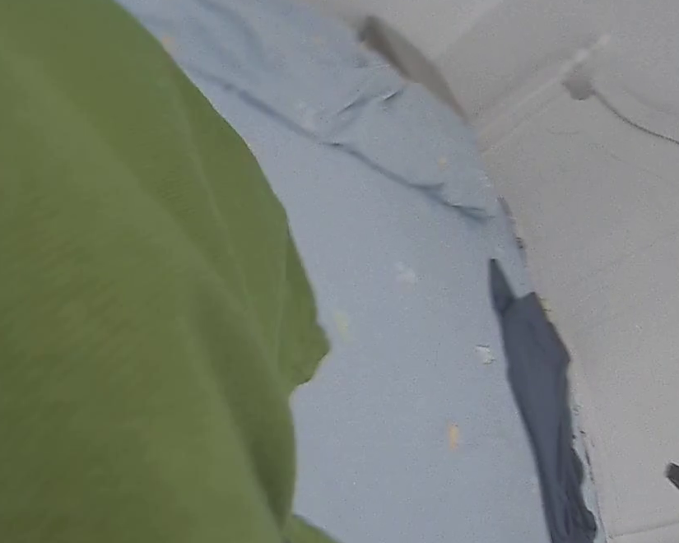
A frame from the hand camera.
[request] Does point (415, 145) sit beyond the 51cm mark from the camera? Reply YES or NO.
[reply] YES.
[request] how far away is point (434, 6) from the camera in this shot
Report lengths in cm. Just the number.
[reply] 162.6
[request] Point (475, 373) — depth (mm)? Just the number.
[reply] 694
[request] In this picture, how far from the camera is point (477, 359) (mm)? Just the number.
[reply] 721
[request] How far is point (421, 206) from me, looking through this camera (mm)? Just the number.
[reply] 853
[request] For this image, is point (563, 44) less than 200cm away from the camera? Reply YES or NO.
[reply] YES.
